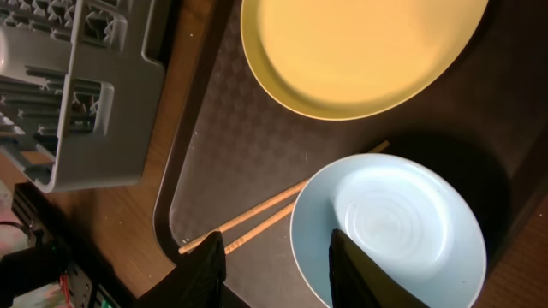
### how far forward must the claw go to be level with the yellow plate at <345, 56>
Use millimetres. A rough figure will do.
170 mm

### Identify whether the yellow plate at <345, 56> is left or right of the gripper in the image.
Right

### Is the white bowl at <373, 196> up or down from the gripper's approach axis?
Down

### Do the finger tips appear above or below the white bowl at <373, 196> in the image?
Below

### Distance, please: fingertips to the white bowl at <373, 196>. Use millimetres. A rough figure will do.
150 mm

